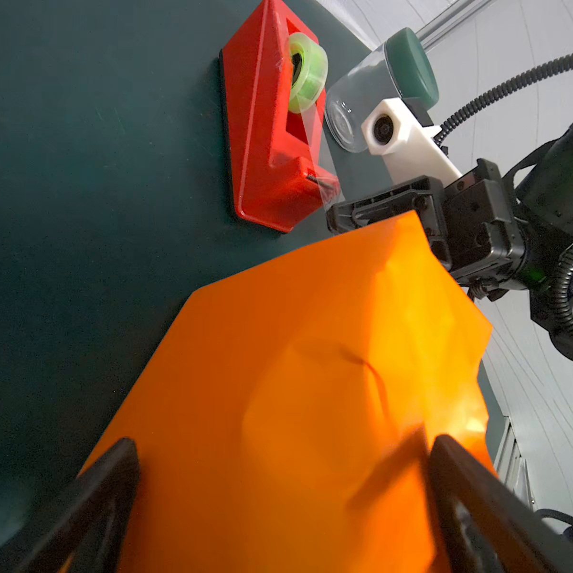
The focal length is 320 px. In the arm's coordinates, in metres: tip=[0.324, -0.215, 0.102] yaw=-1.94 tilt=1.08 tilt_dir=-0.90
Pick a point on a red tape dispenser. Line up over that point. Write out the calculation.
Red tape dispenser: at (274, 58)
Spot straight below the gripper: (279, 462)
Error right in the image: about 0.031 m
Error up in the image: about 0.235 m
Image right, in the arm's axes = (cos(yaw), sin(yaw)) = (cos(-1.94), sin(-1.94)) = (-0.361, -0.933)
Image up, in the arm's axes = (-sin(yaw), cos(yaw)) = (0.933, -0.361)
Move = error right * image right + error up * image up = 0.031 * (-0.361, -0.933) + 0.235 * (0.933, -0.361) = (0.208, -0.114) m
Target = tip + move = (0.324, -0.215) + (0.208, -0.114) = (0.532, -0.329) m
Distance to move = sqrt(0.208^2 + (-0.114)^2) = 0.237 m
Lined up already (within 0.02 m)? 0.237 >= 0.02, so no
